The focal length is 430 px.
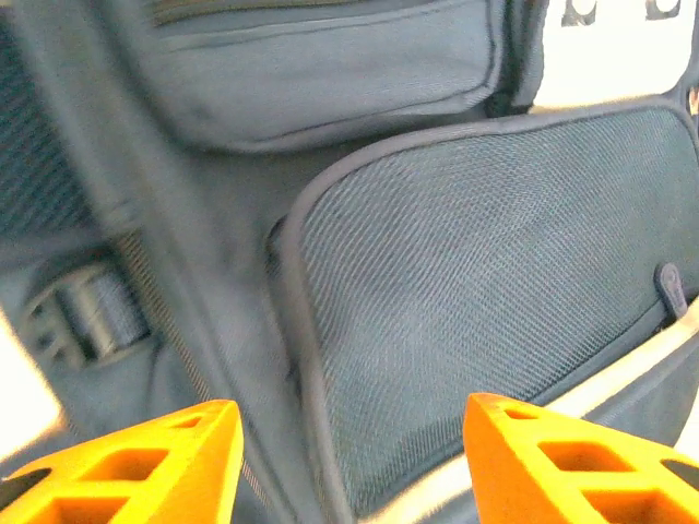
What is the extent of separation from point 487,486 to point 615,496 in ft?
0.086

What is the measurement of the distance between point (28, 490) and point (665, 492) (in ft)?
0.287

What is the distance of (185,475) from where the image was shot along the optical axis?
6.5 cm

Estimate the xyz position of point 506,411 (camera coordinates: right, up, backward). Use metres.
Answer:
(0.031, -0.029, -0.081)

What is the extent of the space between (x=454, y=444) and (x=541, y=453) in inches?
4.99

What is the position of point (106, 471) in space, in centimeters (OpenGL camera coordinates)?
(-4.0, -3.5, -7.0)

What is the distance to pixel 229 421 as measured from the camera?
0.087 metres

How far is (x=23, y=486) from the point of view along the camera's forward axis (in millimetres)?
61

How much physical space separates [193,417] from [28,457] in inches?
4.90

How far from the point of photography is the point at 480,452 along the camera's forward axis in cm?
8.4

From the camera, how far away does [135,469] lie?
2.91 inches

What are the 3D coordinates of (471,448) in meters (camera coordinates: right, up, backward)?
(0.027, -0.040, -0.089)

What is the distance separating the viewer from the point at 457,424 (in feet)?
0.600

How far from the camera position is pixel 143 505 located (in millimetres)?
56

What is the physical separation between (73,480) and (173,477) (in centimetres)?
1.4

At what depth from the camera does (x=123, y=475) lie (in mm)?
74

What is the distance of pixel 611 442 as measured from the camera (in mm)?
68
